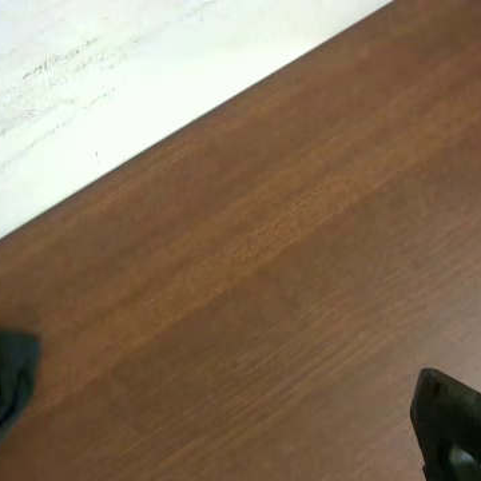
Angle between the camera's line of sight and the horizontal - 73 degrees
